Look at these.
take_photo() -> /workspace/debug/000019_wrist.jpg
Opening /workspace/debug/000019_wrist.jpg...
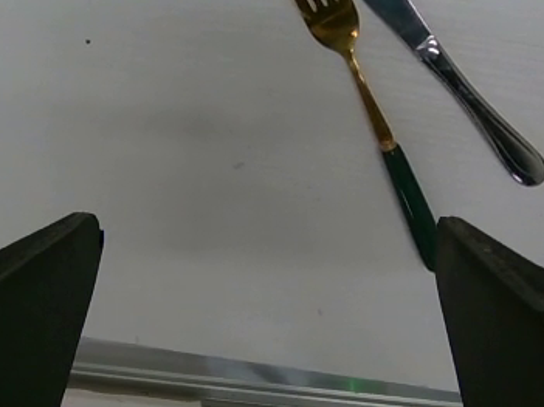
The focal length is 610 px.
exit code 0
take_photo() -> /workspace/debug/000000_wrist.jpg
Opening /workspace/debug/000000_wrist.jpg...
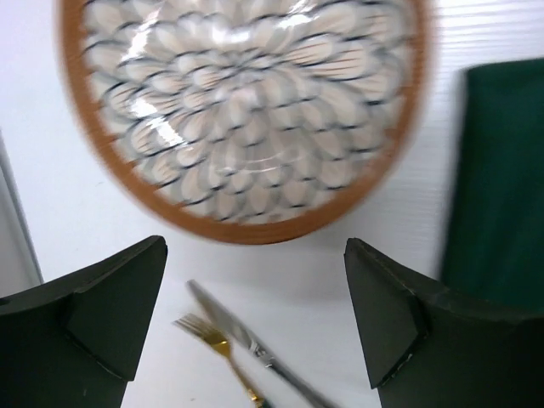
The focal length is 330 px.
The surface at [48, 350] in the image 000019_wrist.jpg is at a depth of 122 millimetres.
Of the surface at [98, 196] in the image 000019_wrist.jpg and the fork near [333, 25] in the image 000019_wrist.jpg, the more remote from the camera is the surface at [98, 196] in the image 000019_wrist.jpg.
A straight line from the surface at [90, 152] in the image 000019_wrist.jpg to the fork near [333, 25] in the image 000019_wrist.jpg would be 142 millimetres long.
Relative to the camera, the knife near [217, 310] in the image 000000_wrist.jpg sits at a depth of 284 millimetres.
